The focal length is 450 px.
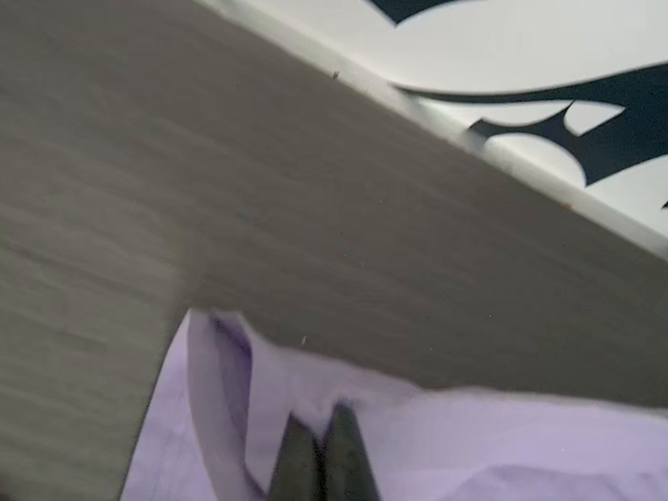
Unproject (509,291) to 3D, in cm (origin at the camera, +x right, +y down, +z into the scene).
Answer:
(11.9, 2.4, 31.9)

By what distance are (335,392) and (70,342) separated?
5.15 inches

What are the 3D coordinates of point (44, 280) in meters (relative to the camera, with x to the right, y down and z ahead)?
(-0.135, 0.012, 0.208)

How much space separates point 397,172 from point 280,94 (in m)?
0.09

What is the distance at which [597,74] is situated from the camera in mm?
290

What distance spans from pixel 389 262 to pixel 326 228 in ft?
0.15

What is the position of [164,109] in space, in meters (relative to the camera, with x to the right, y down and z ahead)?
(-0.096, -0.075, 0.244)

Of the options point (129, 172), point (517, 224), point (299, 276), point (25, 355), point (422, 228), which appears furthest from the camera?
point (517, 224)

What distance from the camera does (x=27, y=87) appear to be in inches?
8.54

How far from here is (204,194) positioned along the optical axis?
245mm

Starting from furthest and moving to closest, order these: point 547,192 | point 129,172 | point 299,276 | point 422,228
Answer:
point 547,192
point 422,228
point 299,276
point 129,172

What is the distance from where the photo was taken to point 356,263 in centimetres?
27.7

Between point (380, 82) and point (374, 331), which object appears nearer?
point (374, 331)

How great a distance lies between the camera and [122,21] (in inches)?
9.50

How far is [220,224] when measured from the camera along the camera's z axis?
0.25 m

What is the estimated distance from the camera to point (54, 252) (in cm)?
21.2

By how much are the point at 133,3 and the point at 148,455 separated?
226 millimetres

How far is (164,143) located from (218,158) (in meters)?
0.03

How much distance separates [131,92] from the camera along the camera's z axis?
238 mm

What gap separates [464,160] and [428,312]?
0.353ft

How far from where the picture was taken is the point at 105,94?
232mm

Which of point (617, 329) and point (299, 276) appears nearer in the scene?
point (299, 276)

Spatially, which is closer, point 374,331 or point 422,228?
point 374,331
